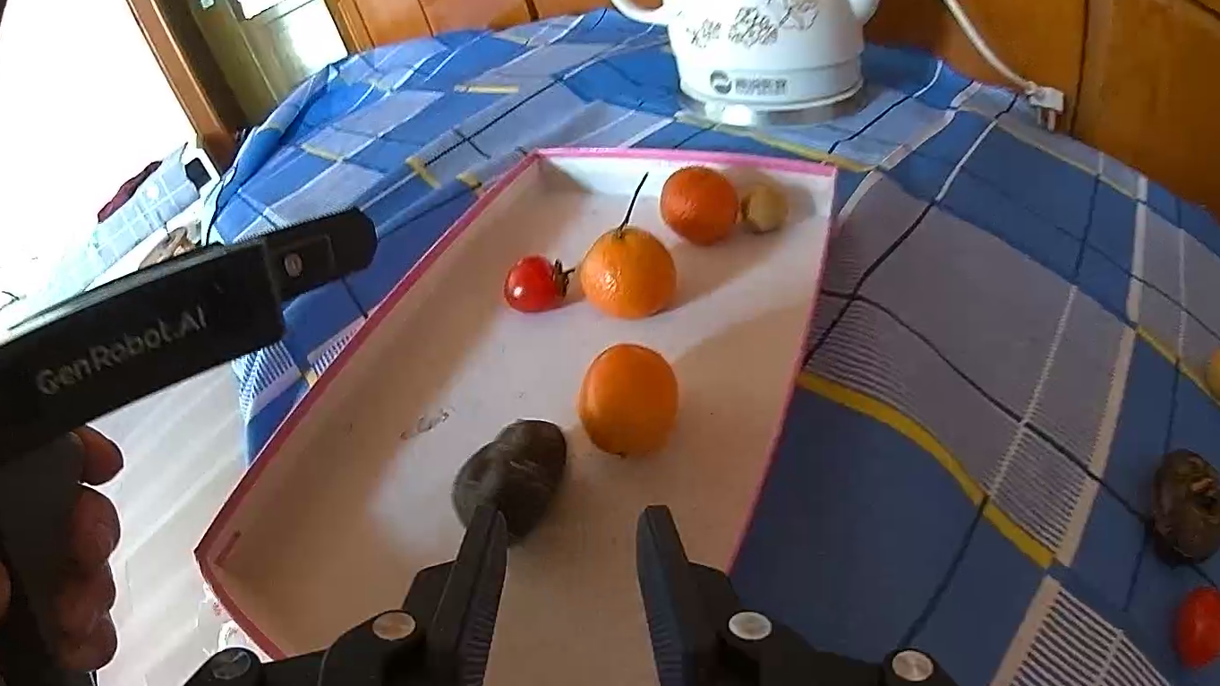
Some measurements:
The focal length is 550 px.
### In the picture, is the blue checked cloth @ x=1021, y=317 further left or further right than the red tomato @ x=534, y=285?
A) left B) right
B

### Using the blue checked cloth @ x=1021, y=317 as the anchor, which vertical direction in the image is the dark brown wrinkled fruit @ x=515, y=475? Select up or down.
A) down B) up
A

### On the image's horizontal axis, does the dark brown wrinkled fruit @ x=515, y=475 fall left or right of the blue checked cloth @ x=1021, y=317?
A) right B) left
B

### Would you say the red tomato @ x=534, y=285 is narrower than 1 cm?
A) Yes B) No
B

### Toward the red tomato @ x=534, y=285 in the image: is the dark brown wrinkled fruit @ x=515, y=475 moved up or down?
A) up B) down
A

